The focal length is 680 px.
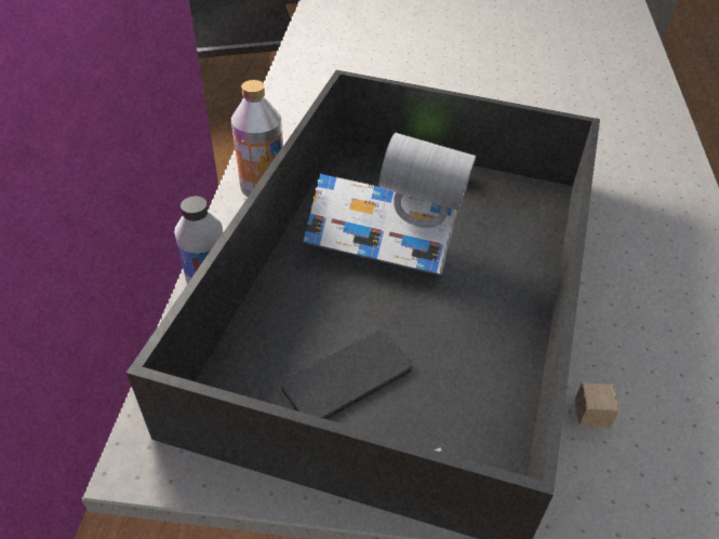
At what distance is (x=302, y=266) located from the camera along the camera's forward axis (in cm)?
91.6

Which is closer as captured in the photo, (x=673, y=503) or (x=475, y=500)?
(x=475, y=500)

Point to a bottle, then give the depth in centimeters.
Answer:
(255, 135), 93.4 centimeters

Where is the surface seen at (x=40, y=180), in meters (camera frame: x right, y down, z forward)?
(-0.525, -0.146, 1.140)

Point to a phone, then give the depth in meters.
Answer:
(346, 376), 0.781 meters

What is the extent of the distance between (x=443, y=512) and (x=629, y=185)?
647 millimetres

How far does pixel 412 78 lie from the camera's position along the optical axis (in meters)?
1.272

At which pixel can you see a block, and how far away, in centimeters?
(596,405), 73.0 centimeters

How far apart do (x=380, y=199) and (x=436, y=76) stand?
19.12 inches

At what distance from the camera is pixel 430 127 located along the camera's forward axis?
1.058 meters

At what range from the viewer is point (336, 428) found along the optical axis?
0.609 m

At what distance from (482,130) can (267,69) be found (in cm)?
187.4

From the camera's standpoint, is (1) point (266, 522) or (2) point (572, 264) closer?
(1) point (266, 522)

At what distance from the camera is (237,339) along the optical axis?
2.711ft

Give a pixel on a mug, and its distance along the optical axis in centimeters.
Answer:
[425, 176], 81.9 centimeters

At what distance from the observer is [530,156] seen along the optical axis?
103.7cm

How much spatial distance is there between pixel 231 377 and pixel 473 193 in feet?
1.529

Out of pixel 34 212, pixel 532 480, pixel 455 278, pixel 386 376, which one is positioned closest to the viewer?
pixel 532 480

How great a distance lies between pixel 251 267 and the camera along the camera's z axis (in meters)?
0.870

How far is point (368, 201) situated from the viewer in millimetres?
897

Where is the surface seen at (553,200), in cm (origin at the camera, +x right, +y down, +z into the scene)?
(29.2, -10.4, 102.4)
